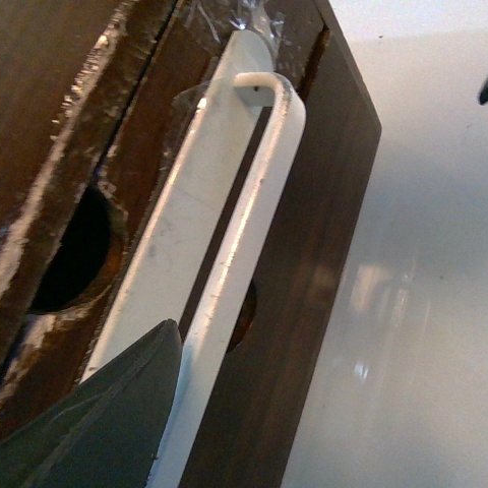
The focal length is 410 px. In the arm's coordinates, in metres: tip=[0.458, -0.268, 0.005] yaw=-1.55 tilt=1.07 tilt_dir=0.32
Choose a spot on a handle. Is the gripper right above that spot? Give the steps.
Handle: at (232, 234)
Spot straight below the gripper: (449, 400)
Offset right in the picture ~ -0.035 m
Offset up in the picture ~ 0.033 m
Picture right, in the arm's axes = (cos(yaw), sin(yaw)) = (cos(-1.55), sin(-1.55)) = (0.021, -1.000)
Picture up, in the arm's axes = (-sin(yaw), cos(yaw)) = (1.000, 0.021)
Move = offset right * picture right + offset up * picture up = -0.035 * (0.021, -1.000) + 0.033 * (1.000, 0.021) = (0.032, 0.036) m
New position = tip + move = (0.458, -0.268) + (0.032, 0.036) = (0.490, -0.232) m
Length of the move = sqrt(0.032**2 + 0.036**2) = 0.048 m
Lined up (within 0.02 m)? 0.048 >= 0.02, so no
